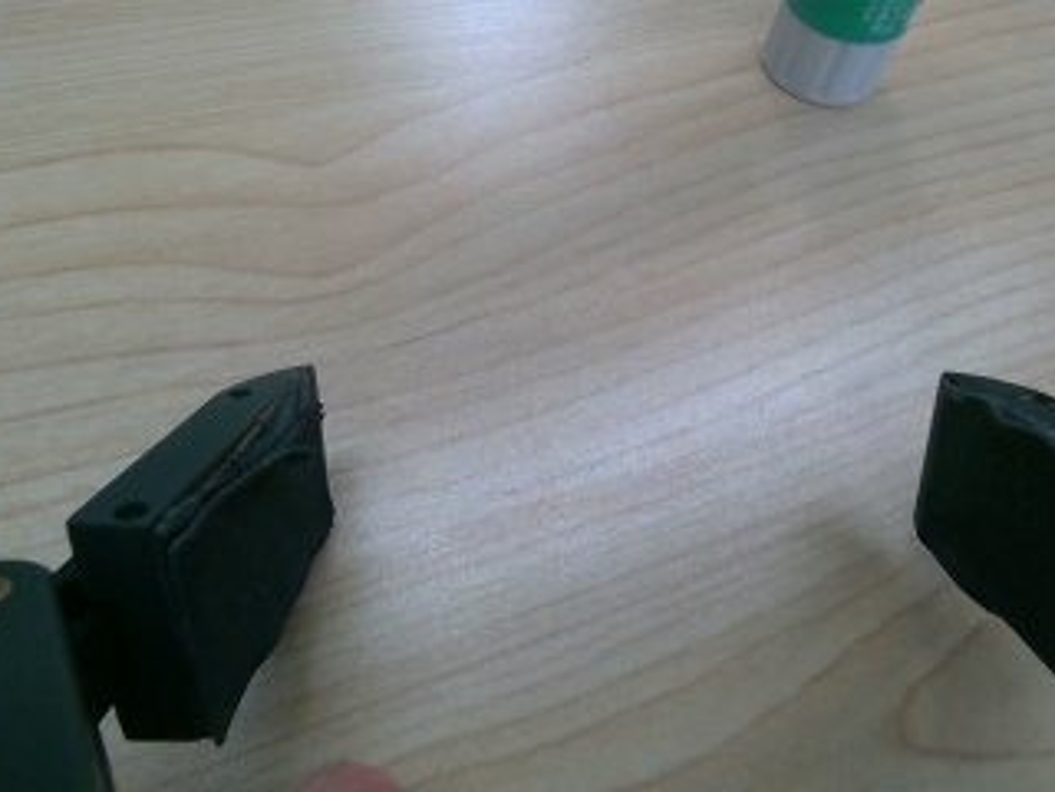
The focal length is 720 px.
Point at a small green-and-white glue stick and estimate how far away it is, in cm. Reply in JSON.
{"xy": [839, 41], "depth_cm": 13.3}
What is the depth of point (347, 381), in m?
0.11
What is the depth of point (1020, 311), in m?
0.13
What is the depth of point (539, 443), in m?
0.11
